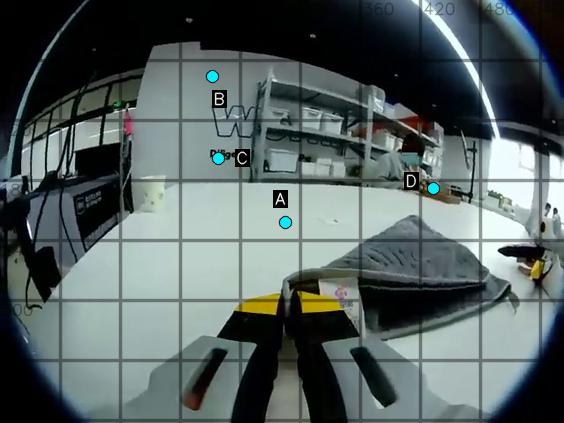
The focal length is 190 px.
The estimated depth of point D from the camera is 3.9 feet.
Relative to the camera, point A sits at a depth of 1.3 feet.
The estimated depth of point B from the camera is 6.3 feet.
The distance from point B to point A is 8.6 feet.
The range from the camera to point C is 7.7 feet.
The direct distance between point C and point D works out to 8.1 feet.
